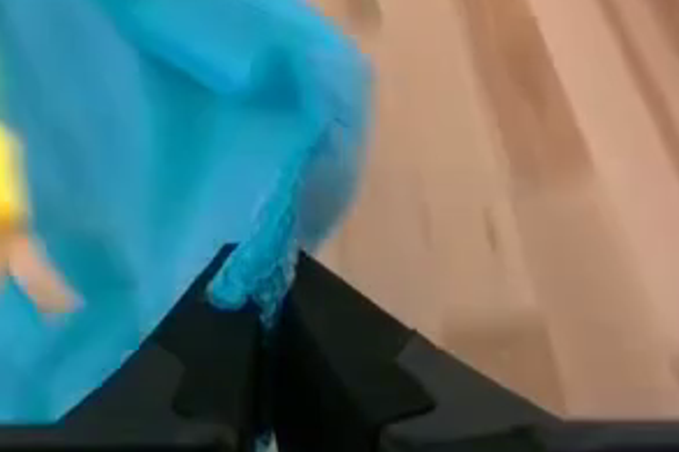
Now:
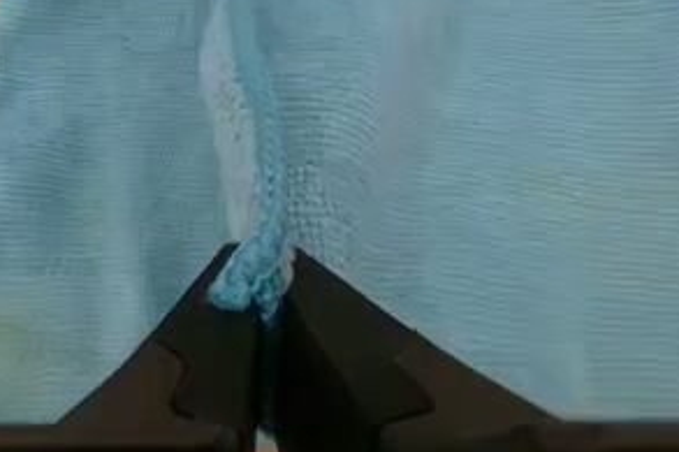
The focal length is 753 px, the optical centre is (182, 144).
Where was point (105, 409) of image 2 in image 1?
on the gripper
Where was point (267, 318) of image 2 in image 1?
on the gripper
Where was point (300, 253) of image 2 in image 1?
on the gripper
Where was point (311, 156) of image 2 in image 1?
out of view
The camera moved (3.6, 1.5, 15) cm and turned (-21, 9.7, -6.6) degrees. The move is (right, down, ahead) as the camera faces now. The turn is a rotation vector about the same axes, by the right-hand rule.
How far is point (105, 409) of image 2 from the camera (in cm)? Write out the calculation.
In image 1: it moves with the camera, so can't triangulate
Depth by eye ≈ 6.1 cm
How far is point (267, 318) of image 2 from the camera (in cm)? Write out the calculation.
In image 1: it moves with the camera, so can't triangulate
Depth by eye ≈ 8.6 cm
